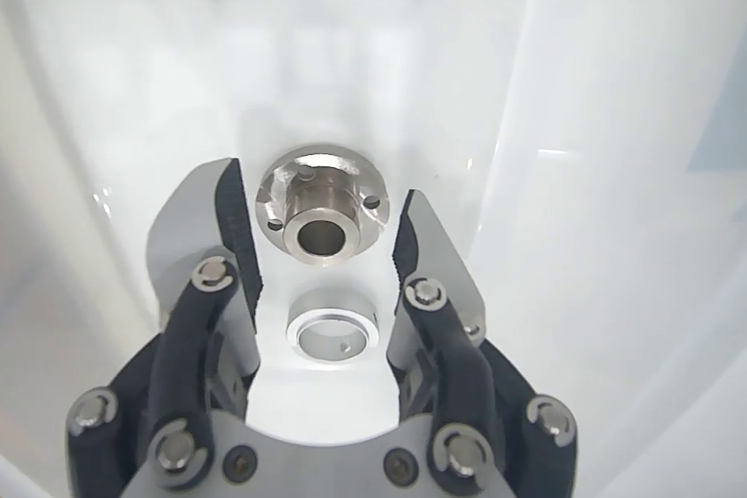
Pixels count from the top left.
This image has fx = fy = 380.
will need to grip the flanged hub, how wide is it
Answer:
around 2.1 inches
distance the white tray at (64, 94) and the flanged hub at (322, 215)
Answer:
around 4.4 inches
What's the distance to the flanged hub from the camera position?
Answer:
around 5.5 inches
